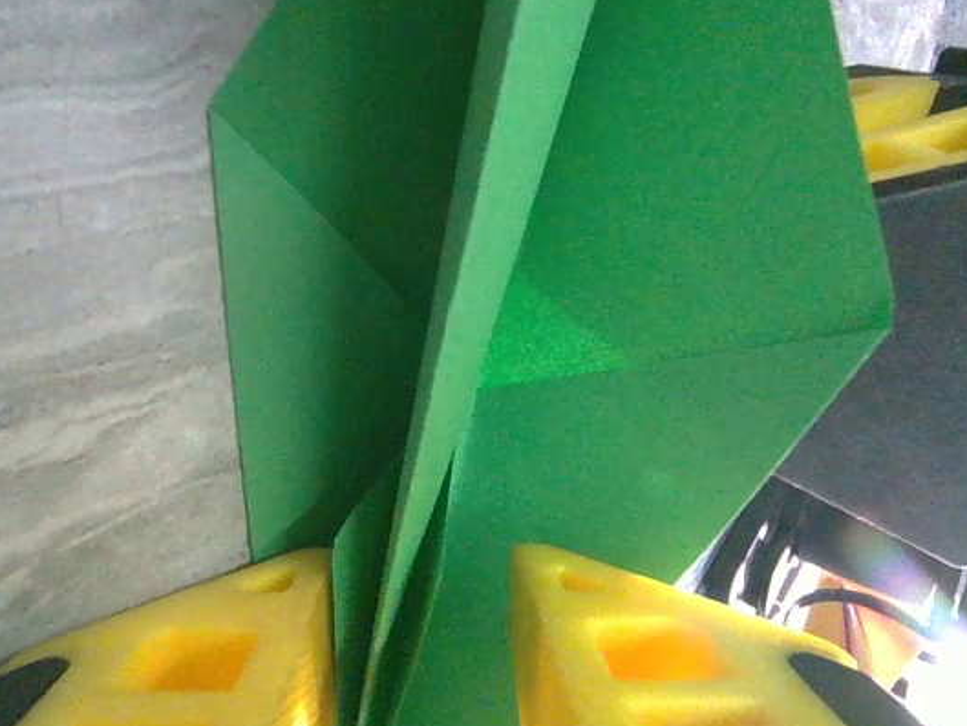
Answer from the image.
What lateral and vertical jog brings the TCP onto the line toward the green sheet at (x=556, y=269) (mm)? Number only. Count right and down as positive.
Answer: (13, -44)
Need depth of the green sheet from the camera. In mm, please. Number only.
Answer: 74
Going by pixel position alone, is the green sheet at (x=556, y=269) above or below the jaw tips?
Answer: above
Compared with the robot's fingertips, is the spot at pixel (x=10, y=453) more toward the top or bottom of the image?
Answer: top
